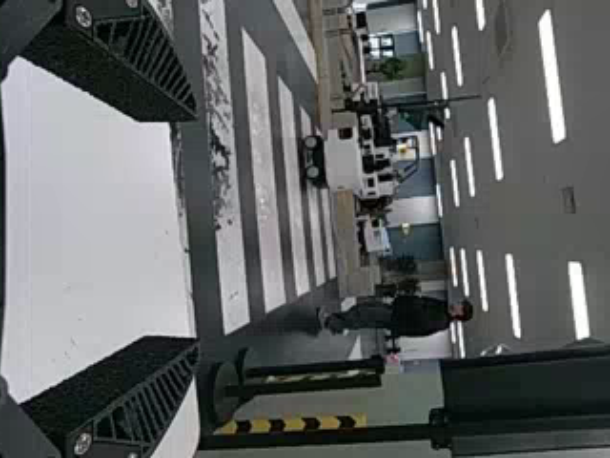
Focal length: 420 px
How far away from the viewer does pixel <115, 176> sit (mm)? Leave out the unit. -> 508
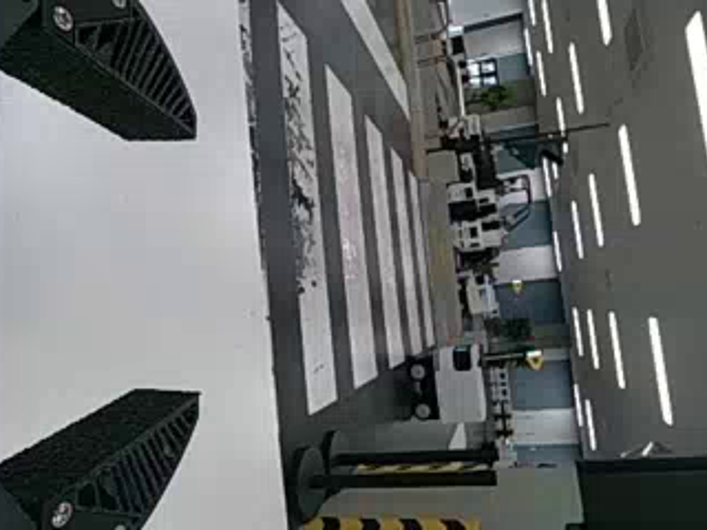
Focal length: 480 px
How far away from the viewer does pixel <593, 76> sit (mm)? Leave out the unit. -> 7114
